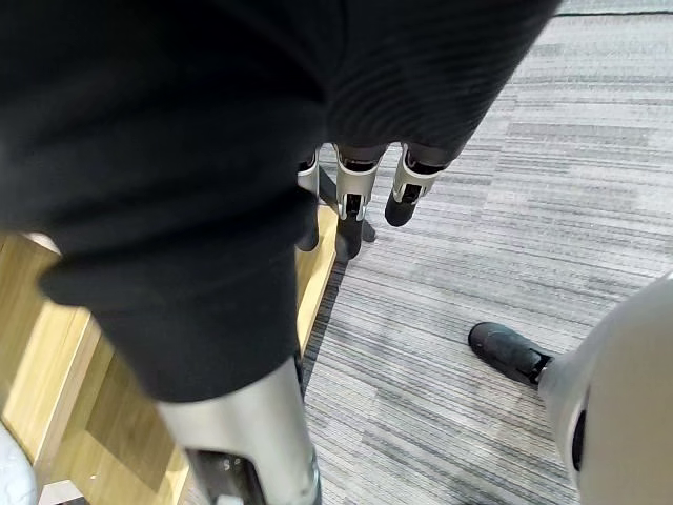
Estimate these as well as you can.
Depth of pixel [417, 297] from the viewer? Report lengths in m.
About 0.604 metres

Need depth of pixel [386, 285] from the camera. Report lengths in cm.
About 63.8 centimetres

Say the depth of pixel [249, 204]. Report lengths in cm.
About 5.1 centimetres

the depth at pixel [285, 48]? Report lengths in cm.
About 4.6 centimetres

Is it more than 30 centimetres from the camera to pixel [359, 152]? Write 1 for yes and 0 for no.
0

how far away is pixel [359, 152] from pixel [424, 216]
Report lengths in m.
About 0.546 metres

